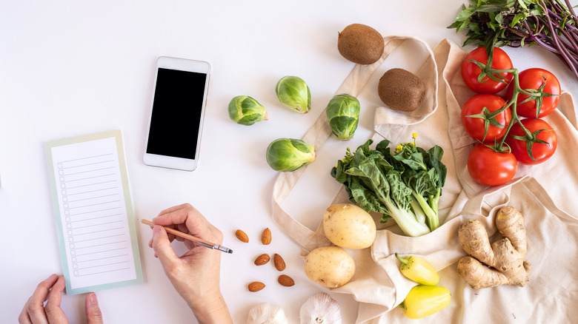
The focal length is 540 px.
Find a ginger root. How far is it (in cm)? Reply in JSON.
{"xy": [496, 254], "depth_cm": 67.8}
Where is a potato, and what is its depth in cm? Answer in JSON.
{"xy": [349, 226], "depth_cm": 66.1}
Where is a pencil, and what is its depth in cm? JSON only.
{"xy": [190, 237], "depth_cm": 65.5}
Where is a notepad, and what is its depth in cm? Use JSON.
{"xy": [94, 212], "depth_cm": 72.3}
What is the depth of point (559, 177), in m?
0.700
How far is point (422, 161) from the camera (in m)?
0.682
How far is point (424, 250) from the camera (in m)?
0.686
